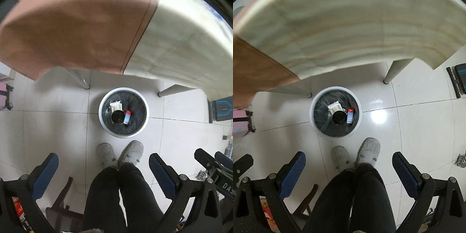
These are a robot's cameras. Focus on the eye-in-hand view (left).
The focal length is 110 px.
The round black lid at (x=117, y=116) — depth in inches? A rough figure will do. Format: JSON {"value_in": 28}
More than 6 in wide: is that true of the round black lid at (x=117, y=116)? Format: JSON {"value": false}
